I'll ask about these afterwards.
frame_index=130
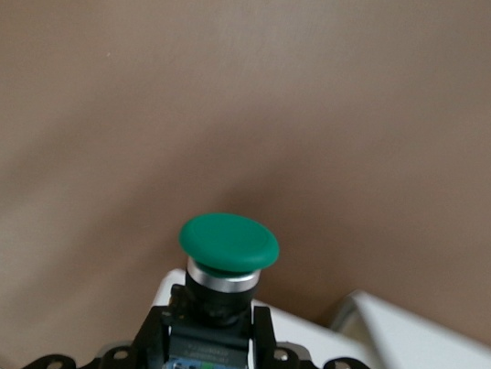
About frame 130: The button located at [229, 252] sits 12.7 cm from the camera.
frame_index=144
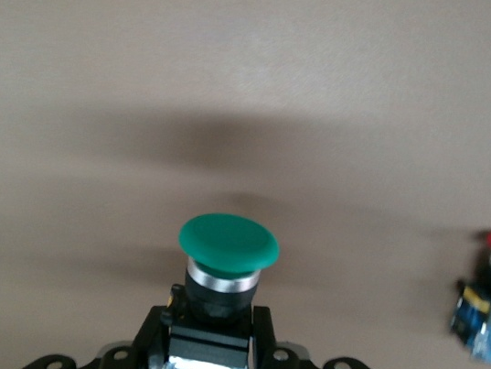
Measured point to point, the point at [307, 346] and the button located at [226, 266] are 16.6 cm apart.
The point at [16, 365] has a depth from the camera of 26.3 cm.
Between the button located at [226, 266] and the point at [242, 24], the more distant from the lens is the point at [242, 24].
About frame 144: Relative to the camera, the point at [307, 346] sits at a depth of 25.3 cm.
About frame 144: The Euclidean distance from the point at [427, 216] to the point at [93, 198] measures 22.0 cm.
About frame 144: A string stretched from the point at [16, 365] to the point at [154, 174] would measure 19.2 cm.
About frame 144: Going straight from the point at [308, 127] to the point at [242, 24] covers 7.2 cm.
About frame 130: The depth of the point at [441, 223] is 35.0 cm.
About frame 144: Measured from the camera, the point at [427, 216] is 23.1 cm away.
